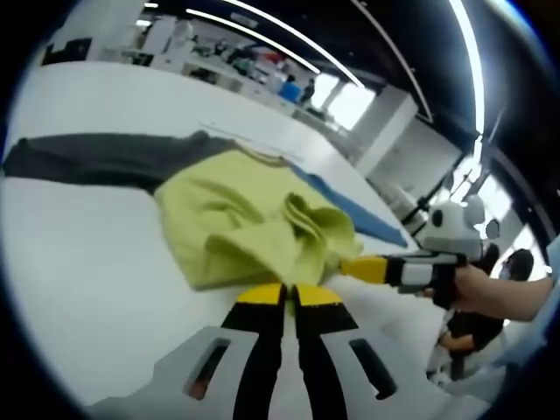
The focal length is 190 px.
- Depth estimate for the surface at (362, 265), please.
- 16.9 cm
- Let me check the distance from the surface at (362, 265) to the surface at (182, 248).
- 16.8 cm
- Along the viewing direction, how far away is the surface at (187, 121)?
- 31.2 cm
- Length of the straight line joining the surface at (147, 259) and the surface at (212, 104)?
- 50.6 cm
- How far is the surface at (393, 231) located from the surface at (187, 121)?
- 61.6 cm
